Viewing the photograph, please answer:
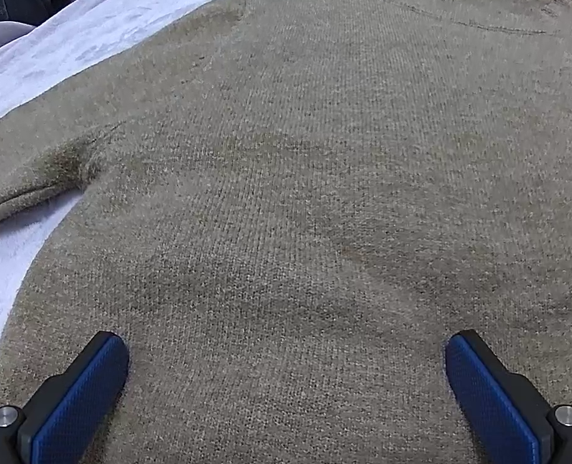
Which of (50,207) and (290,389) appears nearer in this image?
(290,389)

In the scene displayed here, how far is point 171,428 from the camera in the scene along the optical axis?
0.291 feet

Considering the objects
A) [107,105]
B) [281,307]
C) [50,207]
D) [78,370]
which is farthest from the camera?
[107,105]

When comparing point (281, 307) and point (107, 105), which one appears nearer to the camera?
point (281, 307)

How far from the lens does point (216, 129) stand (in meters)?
0.154

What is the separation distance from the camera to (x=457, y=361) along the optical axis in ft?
0.291

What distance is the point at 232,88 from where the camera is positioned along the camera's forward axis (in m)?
0.171

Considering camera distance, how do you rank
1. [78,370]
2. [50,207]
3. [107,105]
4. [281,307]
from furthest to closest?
[107,105]
[50,207]
[281,307]
[78,370]

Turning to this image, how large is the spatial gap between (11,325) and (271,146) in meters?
0.120

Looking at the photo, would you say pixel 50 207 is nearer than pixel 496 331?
No

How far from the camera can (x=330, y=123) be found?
148 mm

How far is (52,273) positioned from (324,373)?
0.100 metres

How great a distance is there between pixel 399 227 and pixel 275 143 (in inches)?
2.32

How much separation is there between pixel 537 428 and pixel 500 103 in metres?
0.132

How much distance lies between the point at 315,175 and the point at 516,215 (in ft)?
0.234

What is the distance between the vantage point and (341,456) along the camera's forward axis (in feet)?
0.266

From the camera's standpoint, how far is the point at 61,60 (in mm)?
287

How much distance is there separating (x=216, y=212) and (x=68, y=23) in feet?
1.385

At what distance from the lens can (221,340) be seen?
0.102m

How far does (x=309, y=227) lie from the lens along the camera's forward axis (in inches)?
4.84

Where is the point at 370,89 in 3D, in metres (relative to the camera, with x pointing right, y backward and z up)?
(0.037, -0.156, 0.062)

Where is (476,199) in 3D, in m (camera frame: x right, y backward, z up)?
(0.063, -0.117, 0.010)

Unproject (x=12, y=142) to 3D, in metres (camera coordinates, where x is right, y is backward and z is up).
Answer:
(-0.175, -0.196, 0.056)
